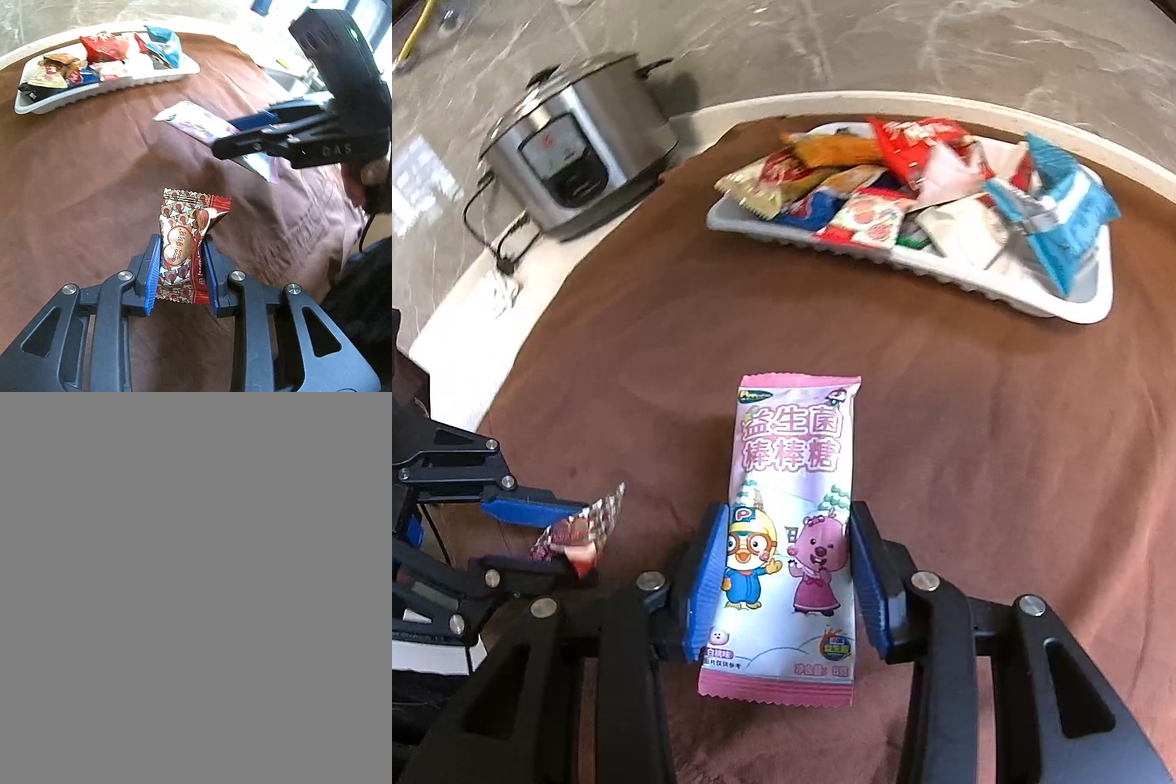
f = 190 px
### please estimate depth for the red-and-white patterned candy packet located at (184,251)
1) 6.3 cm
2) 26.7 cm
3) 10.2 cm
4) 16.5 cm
3) 10.2 cm

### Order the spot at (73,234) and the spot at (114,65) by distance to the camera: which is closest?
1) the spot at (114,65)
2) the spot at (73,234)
2) the spot at (73,234)

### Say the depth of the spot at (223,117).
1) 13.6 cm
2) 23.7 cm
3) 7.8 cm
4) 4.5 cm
2) 23.7 cm

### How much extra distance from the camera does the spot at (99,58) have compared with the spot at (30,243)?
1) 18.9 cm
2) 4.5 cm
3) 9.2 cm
3) 9.2 cm

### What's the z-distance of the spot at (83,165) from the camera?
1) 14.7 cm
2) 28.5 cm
1) 14.7 cm

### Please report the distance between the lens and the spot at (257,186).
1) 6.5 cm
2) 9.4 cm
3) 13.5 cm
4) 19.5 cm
4) 19.5 cm

